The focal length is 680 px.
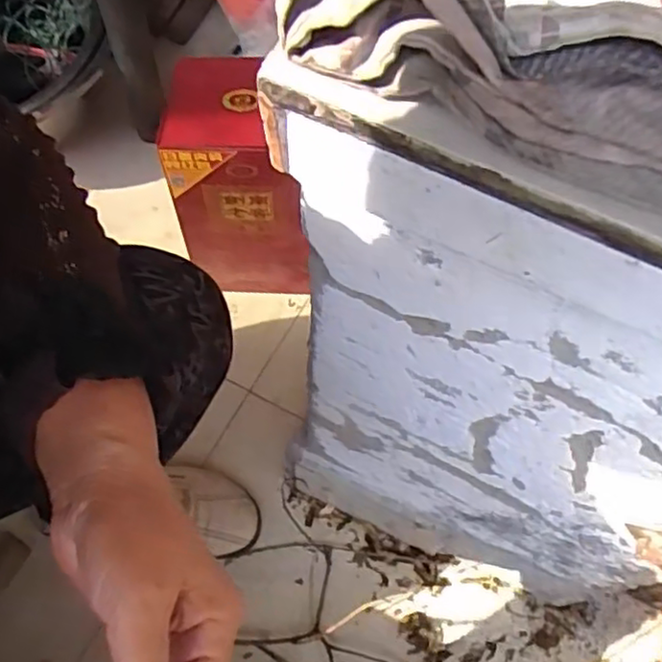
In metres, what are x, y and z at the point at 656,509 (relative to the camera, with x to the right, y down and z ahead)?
(0.188, 0.103, 0.390)

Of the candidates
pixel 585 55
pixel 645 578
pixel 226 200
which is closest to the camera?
pixel 585 55

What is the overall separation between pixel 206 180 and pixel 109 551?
495 mm

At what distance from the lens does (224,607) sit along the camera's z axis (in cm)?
26.9

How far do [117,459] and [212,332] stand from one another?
147 mm

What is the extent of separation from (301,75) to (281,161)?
0.045 meters

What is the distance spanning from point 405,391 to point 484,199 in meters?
0.215

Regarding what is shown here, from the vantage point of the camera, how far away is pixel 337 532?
2.473 ft

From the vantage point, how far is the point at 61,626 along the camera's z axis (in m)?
0.714

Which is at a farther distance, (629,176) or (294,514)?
(294,514)

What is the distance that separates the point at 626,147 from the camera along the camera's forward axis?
207mm

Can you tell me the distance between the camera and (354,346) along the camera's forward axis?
41.1 centimetres

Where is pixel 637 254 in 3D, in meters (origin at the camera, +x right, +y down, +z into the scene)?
(0.100, -0.025, 0.220)

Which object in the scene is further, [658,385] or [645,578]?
[645,578]

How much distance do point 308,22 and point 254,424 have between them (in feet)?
2.107

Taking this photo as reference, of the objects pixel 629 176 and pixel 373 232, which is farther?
pixel 373 232

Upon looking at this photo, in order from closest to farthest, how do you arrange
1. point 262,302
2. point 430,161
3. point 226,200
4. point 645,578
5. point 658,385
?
point 430,161
point 658,385
point 645,578
point 226,200
point 262,302

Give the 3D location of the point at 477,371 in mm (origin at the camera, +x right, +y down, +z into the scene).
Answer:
(77, 21, 357)

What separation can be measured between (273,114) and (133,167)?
83.1 cm

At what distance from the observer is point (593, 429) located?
0.350 meters

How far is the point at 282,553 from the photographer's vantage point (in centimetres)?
74.5

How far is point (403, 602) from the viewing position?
2.378 feet

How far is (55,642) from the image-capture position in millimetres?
709
